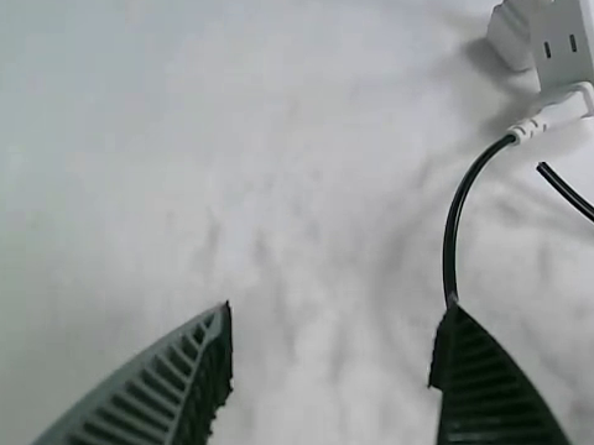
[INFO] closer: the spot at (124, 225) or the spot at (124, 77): the spot at (124, 225)
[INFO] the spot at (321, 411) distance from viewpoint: 19 cm
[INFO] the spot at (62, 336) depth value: 21 cm
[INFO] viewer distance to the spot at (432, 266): 22 cm
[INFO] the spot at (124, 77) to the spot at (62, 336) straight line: 14 cm
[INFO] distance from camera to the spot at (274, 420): 19 cm
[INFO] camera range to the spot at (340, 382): 20 cm
